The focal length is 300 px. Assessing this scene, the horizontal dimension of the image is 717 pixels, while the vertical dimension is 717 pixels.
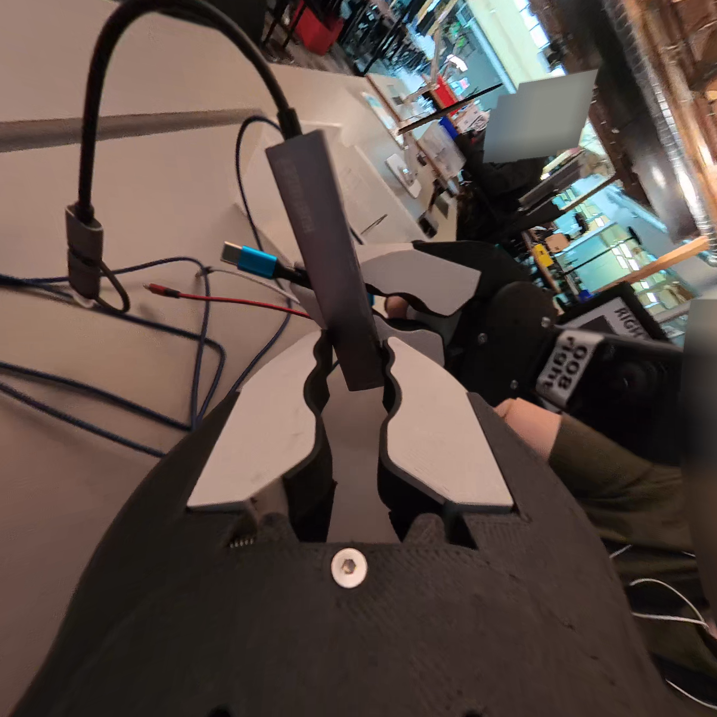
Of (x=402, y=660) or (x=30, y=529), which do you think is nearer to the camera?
(x=402, y=660)

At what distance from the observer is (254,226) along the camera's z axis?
14.16 inches

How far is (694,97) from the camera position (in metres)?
4.04

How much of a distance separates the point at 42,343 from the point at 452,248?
0.822 ft

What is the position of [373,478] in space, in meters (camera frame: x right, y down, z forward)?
(0.017, 0.131, 0.329)

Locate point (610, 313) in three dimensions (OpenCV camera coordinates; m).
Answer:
(0.598, -0.107, 0.715)

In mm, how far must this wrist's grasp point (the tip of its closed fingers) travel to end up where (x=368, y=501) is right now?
227

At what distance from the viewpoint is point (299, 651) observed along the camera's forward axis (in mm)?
41

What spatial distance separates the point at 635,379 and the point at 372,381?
10.6 centimetres

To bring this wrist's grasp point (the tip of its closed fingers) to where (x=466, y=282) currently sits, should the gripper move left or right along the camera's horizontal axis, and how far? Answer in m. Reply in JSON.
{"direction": "right", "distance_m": 0.056}

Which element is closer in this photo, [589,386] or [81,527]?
[589,386]

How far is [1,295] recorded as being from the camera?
18.5 cm

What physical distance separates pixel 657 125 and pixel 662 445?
273.46 inches

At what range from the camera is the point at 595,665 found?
0.132 ft

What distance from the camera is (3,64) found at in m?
0.25

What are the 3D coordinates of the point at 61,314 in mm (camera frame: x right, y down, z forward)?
(-199, -29, 201)

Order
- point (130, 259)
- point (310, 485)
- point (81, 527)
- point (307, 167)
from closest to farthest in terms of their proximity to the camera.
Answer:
point (310, 485) → point (307, 167) → point (81, 527) → point (130, 259)

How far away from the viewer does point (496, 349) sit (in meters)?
0.17

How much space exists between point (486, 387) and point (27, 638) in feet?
0.84

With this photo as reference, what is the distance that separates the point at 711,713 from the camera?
24.6cm

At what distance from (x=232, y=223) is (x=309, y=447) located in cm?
35.9

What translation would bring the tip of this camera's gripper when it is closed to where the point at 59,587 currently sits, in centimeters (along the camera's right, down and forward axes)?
(-14.9, 12.4, 0.7)

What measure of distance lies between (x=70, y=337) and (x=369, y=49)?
656.3cm

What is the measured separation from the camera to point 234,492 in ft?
0.21

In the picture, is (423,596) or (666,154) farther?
(666,154)

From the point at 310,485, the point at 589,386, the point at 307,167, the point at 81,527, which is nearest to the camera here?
the point at 310,485

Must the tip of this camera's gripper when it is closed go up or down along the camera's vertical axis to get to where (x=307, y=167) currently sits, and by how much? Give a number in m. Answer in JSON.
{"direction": "up", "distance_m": 0.055}
